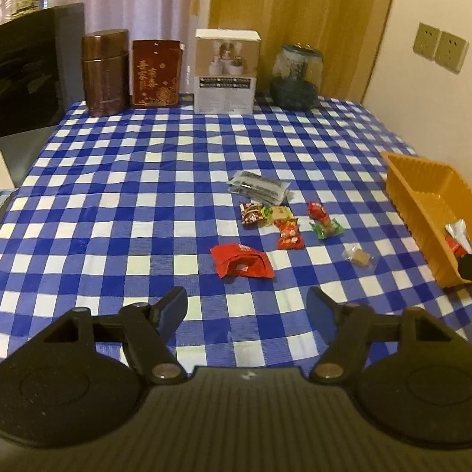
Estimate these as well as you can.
Between the white box and the red snack packet at (233, 259), which is at greater depth?
[a] the red snack packet
[b] the white box
[b] the white box
Across, is the red snack packet at (233, 259) bigger than 0.69 inches?
[a] Yes
[b] No
[a] Yes
